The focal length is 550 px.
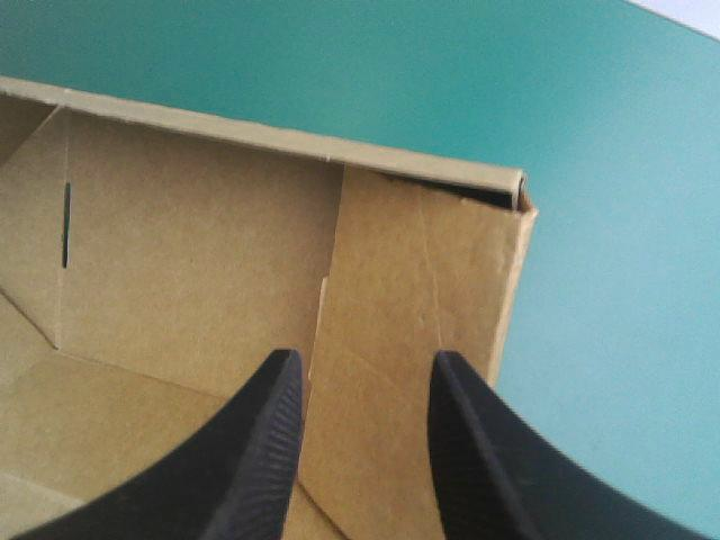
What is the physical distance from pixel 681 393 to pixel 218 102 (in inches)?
15.07

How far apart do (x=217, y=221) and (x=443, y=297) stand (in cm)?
18.5

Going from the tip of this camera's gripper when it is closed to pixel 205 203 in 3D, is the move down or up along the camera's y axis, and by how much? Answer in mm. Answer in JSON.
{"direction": "up", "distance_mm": 57}

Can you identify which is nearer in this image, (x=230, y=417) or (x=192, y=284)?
(x=230, y=417)

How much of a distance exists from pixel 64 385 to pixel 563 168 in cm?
36.2

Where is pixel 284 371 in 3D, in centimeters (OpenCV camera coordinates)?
(-1.4, 2.4, 10.5)

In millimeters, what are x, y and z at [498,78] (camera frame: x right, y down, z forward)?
(110, -130, 438)

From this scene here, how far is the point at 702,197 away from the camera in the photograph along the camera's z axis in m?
0.38

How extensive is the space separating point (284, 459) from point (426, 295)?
0.12m

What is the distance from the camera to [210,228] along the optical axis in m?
0.34

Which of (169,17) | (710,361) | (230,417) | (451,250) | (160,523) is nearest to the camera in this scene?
(160,523)

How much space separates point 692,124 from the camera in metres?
0.40

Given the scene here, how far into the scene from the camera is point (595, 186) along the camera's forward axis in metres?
0.39

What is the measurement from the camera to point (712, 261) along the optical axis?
0.36 meters

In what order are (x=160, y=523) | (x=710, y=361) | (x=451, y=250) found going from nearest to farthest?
(x=160, y=523) → (x=451, y=250) → (x=710, y=361)

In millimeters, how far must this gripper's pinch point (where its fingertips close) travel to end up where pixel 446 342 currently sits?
88

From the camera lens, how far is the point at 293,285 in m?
0.34

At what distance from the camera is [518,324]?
0.36m

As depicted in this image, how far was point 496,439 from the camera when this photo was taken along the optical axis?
84mm

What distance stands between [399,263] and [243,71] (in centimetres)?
30.4

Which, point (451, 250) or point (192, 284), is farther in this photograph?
point (192, 284)

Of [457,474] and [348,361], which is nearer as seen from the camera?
[457,474]

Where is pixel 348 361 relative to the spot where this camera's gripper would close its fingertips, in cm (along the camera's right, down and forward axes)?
(-0.6, 2.2, 13.1)

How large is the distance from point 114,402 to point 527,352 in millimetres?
257

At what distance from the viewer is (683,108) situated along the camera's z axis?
0.41 meters

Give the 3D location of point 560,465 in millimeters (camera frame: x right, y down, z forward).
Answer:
(28, 31, 78)

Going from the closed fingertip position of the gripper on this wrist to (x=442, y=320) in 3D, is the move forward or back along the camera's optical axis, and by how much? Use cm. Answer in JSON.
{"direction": "forward", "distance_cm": 8.3}
